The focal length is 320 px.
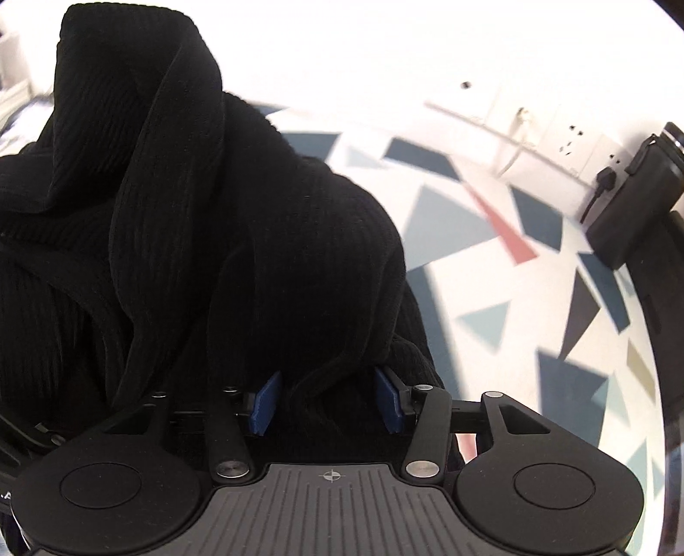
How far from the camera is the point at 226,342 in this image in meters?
0.103

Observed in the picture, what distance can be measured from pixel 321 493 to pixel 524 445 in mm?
44

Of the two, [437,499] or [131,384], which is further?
[131,384]

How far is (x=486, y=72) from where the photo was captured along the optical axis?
31.6 cm

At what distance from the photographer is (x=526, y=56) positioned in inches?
11.10

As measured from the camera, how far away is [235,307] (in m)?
0.104

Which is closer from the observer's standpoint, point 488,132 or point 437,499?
point 437,499

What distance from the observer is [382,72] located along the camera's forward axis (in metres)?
0.352

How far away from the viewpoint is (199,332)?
0.108 m

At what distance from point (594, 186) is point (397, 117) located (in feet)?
1.050

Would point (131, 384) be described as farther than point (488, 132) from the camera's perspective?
No

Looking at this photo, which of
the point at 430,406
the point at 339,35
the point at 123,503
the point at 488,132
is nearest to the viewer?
the point at 123,503

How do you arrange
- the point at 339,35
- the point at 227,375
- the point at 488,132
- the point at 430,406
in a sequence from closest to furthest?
the point at 430,406
the point at 227,375
the point at 339,35
the point at 488,132

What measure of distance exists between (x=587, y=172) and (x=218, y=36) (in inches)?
21.86

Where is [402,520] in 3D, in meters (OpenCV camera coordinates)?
(0.010, 0.039, 0.041)

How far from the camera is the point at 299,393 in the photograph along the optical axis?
0.108 m

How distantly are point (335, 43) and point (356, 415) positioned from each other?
1.342 feet

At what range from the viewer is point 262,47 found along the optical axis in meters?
0.344

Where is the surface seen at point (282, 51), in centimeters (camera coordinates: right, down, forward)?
(-7.4, -30.1, 34.7)

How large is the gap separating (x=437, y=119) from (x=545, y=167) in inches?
6.83

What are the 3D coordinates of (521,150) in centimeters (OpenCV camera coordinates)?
(25.1, -18.1, 37.9)

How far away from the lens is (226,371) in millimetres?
103

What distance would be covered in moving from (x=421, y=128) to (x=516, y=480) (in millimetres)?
436
